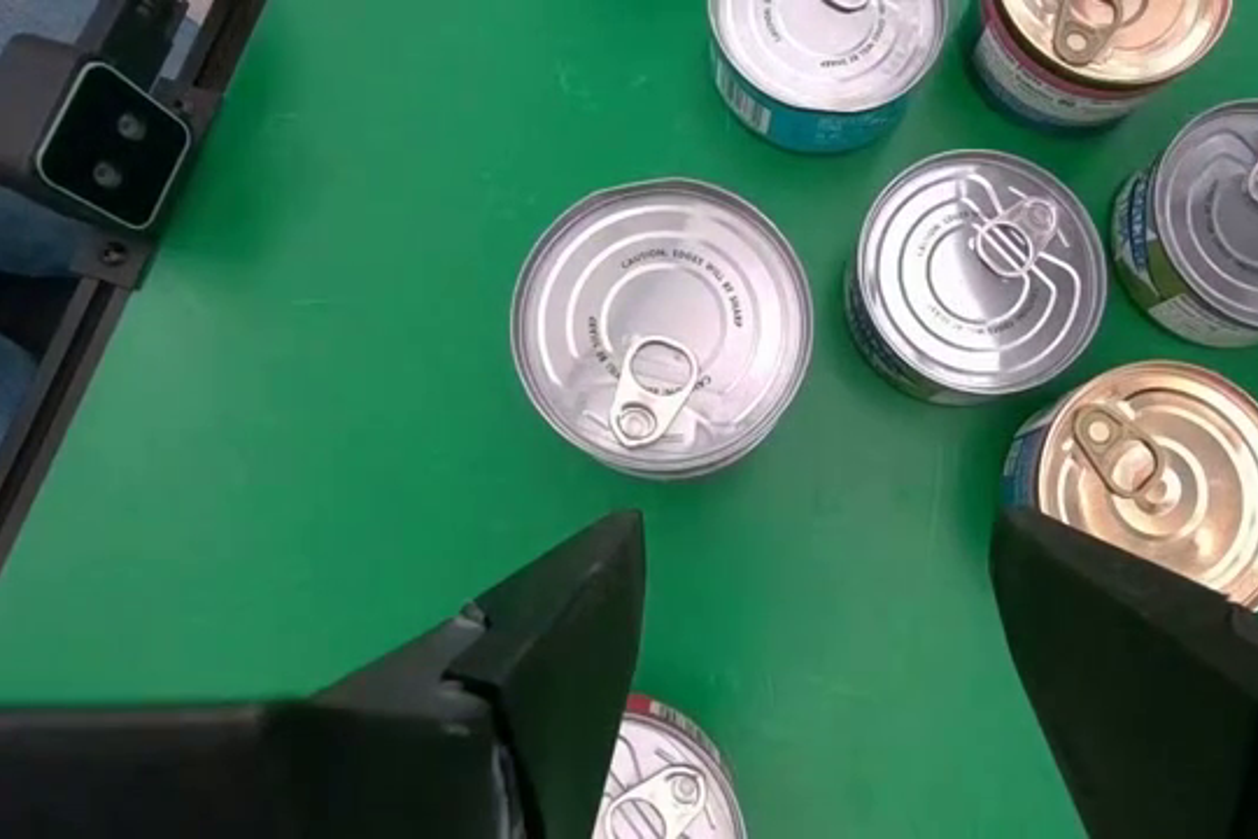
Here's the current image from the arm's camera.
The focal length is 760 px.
Query: After turning the picture upside down, would the gold-lidded can at (1149, 462) end up nearer the bottom edge than the blue-labelled can at (823, 61)?
Result: no
Query: If y counts upward from the bottom of the image, does max(y of the gold-lidded can at (1149, 462), y of the blue-labelled can at (823, 61)) equal the y of the gold-lidded can at (1149, 462)?
Result: no
Query: Does nudging the gold-lidded can at (1149, 462) on its left side, as the camera sees it, move it closer or farther, relative to the blue-labelled can at (823, 61)?
Result: farther
Query: If this photo were flipped horizontally, which side of the blue-labelled can at (823, 61) would the gold-lidded can at (1149, 462) appear on, right or left?
Result: left
